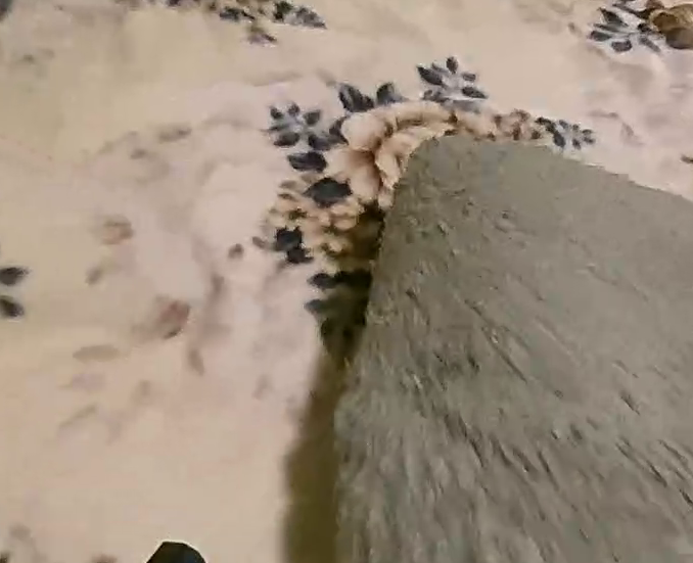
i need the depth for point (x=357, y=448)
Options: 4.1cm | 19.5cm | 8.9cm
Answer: 19.5cm
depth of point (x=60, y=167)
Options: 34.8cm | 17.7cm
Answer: 34.8cm
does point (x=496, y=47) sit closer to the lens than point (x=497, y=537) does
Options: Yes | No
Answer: No
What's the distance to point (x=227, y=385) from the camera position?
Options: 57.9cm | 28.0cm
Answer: 28.0cm
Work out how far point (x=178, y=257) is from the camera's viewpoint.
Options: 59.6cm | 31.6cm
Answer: 31.6cm
